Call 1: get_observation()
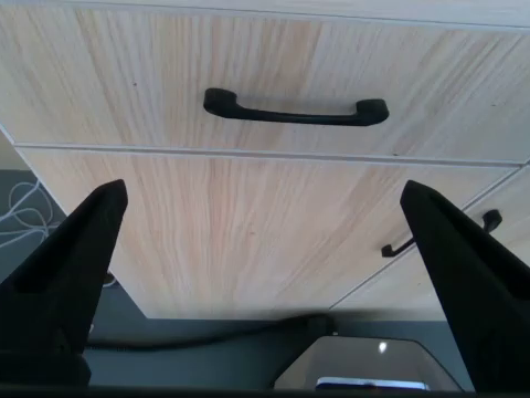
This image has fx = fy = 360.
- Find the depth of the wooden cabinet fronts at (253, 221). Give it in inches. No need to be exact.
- 16 inches.
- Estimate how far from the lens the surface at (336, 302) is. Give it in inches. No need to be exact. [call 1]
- 30 inches.
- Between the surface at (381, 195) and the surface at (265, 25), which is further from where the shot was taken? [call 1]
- The surface at (381, 195).
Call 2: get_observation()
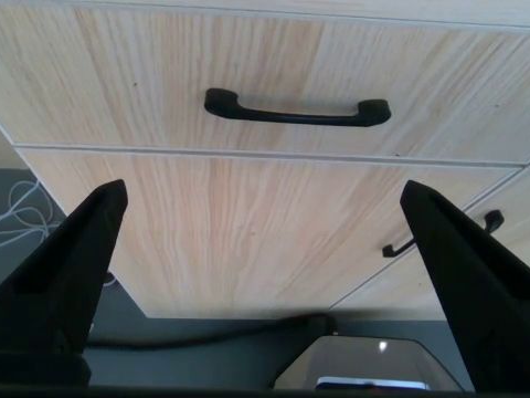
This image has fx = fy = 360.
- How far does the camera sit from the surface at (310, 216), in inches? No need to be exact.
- 16 inches.
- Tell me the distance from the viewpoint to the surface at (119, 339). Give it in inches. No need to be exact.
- 34 inches.
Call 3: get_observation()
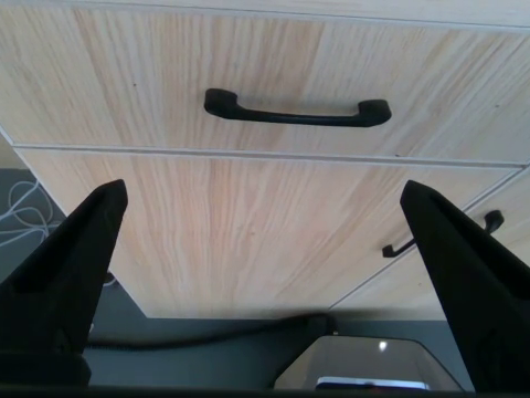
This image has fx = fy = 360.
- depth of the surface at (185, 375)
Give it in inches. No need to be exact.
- 34 inches.
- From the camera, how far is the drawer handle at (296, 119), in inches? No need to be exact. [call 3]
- 10 inches.
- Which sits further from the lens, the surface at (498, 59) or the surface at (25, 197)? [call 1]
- The surface at (25, 197).
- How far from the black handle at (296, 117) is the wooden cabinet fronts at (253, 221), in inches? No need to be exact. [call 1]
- 8 inches.
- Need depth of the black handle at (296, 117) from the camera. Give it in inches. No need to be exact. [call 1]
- 10 inches.
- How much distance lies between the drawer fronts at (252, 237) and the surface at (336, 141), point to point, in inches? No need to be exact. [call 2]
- 8 inches.
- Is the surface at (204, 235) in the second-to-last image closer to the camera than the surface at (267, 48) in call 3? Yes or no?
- No.
